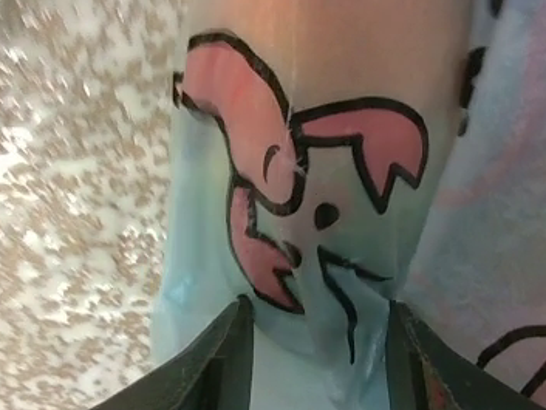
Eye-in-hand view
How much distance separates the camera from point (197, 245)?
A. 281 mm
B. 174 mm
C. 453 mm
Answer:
B
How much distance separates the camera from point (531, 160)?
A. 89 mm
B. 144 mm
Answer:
B
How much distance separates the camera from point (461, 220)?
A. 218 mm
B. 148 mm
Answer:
B
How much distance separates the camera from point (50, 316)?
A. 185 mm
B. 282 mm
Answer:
A
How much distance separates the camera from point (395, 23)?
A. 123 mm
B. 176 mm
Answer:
A
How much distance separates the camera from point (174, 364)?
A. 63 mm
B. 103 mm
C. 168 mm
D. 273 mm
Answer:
B
